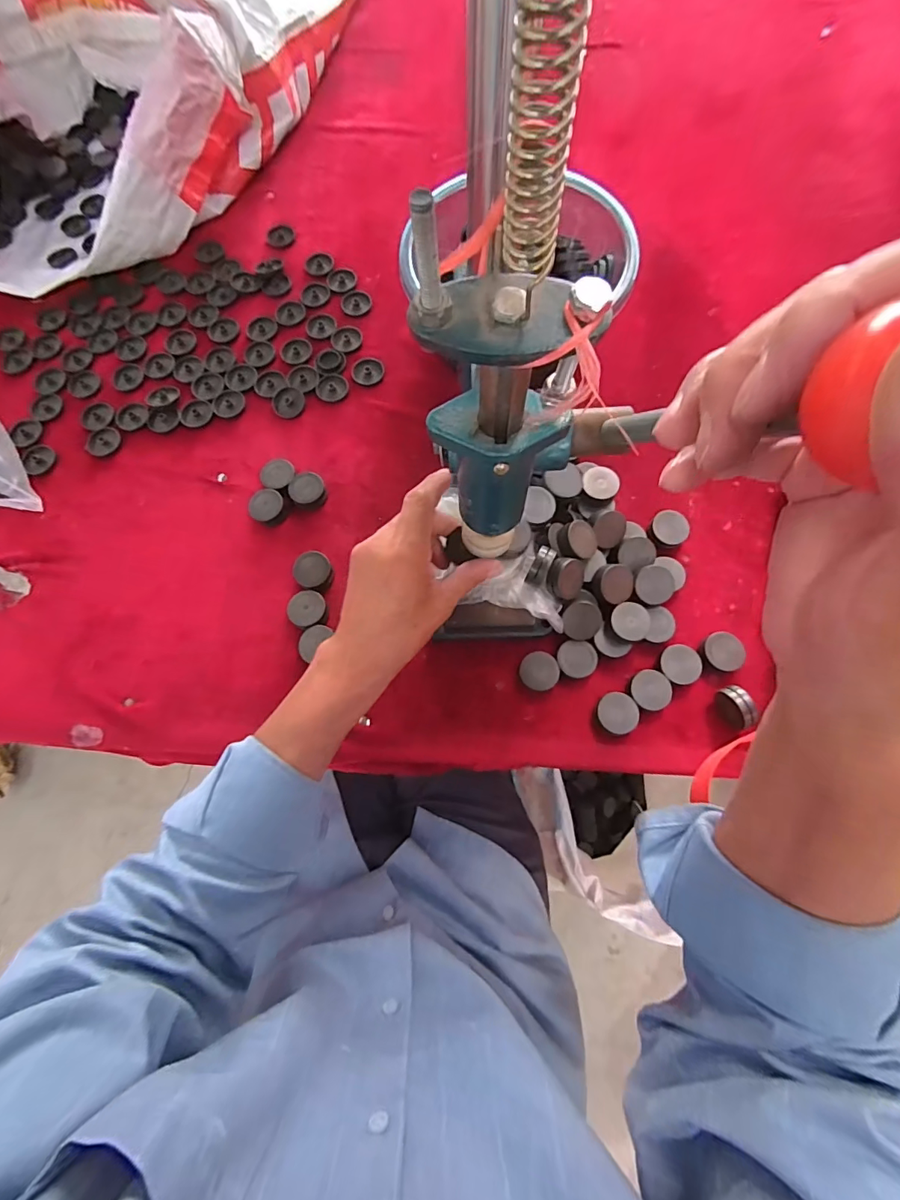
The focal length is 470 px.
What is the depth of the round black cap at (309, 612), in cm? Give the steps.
Endpoints: (286, 609), (327, 609)
Physical size ≈ 3.6 cm
Size in the image = 327 − 286 = 41 px
Distance from the camera = focal length × physical size / size in the image = 470 × 3.6 / 41 = 41.3 cm
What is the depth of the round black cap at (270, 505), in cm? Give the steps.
Endpoints: (247, 507), (287, 507)
Physical size ≈ 3.7 cm
Size in the image = 287 − 247 = 40 px
Distance from the camera = focal length × physical size / size in the image = 470 × 3.7 / 40 = 43.5 cm
